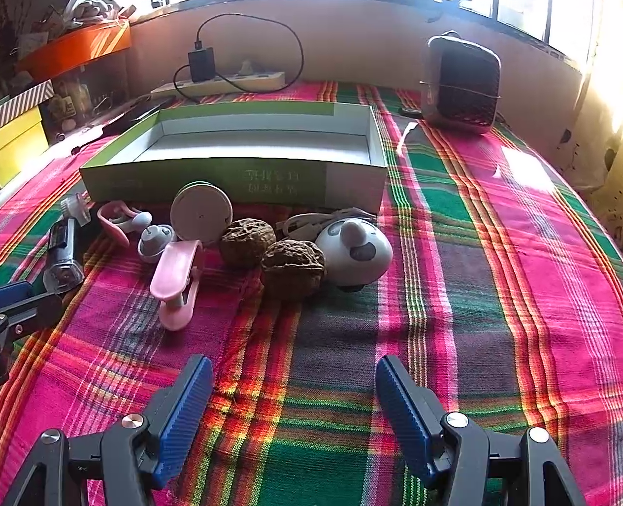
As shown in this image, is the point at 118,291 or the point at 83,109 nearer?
the point at 118,291

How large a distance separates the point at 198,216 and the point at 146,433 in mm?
117

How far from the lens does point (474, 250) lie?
0.596 feet

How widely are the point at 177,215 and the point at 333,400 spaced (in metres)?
0.119

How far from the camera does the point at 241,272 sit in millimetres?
161

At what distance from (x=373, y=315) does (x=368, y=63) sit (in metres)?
0.577

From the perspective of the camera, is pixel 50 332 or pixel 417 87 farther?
pixel 417 87

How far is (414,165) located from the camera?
0.266m

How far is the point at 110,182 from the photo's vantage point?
20.4 cm

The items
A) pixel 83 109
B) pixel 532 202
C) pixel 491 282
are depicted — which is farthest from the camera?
pixel 83 109

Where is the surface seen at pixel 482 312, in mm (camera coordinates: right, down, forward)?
(94, 30, 144)

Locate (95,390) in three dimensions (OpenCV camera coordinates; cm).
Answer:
(-10.0, 6.1, 10.3)

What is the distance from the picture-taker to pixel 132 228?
145 millimetres

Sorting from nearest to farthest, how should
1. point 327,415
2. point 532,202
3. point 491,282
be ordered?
1. point 327,415
2. point 491,282
3. point 532,202

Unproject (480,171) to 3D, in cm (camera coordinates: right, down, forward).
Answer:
(17.7, -8.8, 27.5)

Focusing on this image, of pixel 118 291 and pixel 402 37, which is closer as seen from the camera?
pixel 118 291

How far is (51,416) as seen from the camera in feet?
0.288

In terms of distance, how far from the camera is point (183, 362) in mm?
119

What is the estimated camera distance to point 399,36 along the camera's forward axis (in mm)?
473

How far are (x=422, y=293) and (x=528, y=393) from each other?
3.12 inches

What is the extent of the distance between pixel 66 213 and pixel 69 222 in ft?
0.054

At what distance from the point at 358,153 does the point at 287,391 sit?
0.222m

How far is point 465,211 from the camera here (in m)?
0.214
